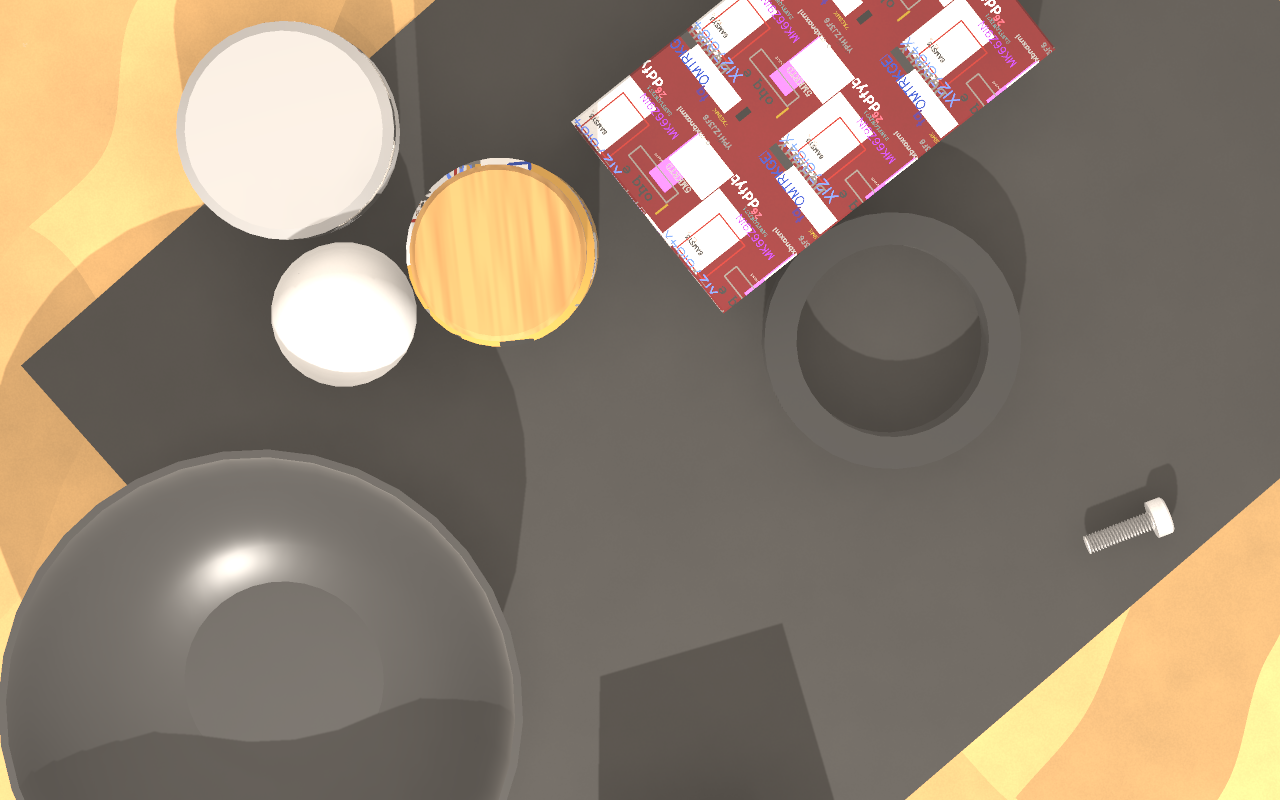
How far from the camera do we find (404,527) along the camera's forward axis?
1071 millimetres

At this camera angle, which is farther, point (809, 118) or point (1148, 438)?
point (1148, 438)

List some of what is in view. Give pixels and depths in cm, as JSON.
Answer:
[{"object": "ball", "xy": [343, 314], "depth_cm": 104.4}, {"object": "jar", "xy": [501, 251], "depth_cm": 97.6}]

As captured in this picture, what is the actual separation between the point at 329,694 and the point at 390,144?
225 mm

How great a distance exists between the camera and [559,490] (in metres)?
1.106

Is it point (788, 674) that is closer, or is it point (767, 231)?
point (767, 231)

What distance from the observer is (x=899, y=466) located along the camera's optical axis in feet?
3.547

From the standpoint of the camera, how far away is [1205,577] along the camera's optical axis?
110.9 centimetres

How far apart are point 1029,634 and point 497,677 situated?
0.717ft

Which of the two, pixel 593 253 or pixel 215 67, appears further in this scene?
pixel 215 67

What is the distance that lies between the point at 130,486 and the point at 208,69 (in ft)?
0.542

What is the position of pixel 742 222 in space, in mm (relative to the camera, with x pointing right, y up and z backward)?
(39, 67, -1038)

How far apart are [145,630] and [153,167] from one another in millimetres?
186

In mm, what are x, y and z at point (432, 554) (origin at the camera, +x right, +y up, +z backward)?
(-81, -61, -1072)

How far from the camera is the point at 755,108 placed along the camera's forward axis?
1.035 meters

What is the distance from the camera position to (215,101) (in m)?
1.061

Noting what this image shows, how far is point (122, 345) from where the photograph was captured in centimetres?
110.2

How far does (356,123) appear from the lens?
106.1 centimetres
